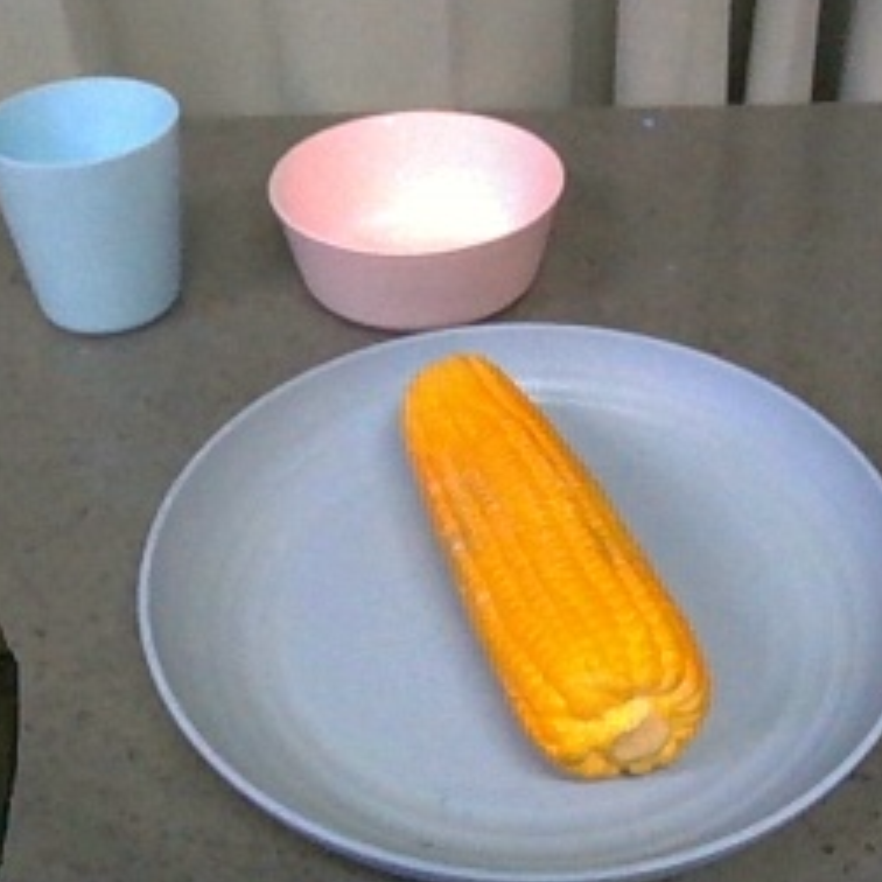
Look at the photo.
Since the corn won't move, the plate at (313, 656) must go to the right in the image to meet it.
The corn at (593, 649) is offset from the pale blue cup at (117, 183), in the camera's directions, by 160 mm to the right, 134 mm down and 161 mm back.
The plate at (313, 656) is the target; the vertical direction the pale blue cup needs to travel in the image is down.
